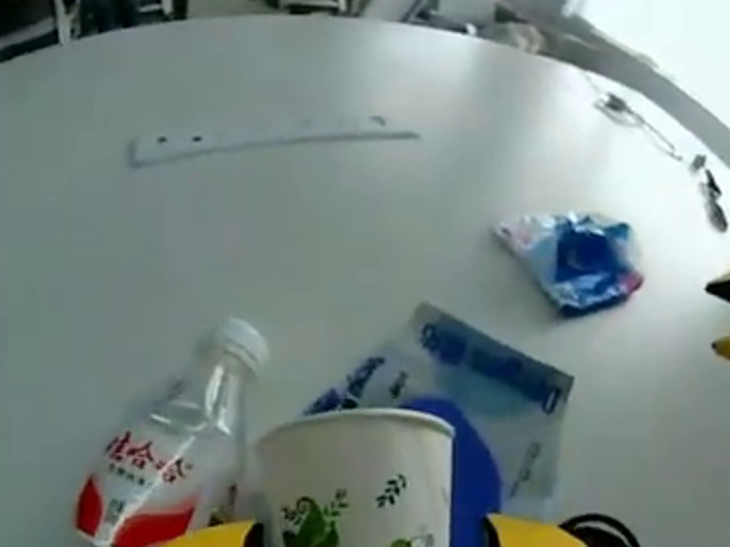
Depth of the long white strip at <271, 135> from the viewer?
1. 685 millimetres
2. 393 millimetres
2. 393 millimetres
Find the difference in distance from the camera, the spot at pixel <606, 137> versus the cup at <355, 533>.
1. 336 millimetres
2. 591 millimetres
2. 591 millimetres
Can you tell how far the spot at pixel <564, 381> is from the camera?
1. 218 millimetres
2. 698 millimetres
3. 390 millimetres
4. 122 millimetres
1. 218 millimetres
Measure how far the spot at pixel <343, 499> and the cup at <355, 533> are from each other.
11 millimetres.
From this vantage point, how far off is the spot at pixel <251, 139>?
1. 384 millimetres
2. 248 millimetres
1. 384 millimetres
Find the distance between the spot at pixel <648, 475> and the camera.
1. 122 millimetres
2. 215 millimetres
2. 215 millimetres
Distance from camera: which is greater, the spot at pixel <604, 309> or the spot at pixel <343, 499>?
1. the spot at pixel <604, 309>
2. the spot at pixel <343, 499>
1. the spot at pixel <604, 309>
